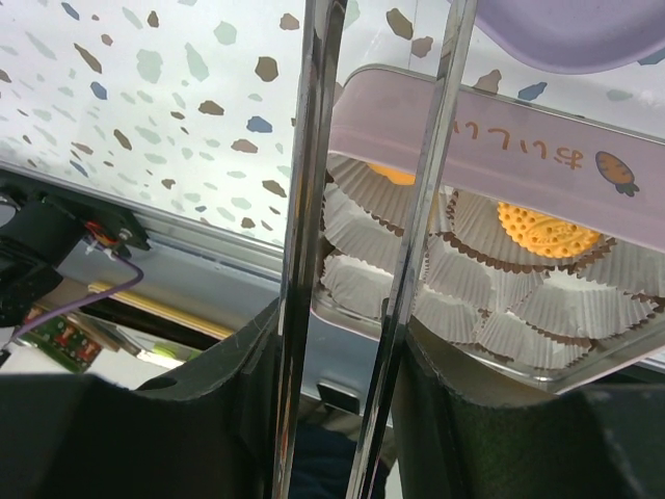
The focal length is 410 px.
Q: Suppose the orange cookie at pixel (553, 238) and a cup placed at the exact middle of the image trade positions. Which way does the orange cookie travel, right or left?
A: left
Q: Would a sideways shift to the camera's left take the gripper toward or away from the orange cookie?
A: away from
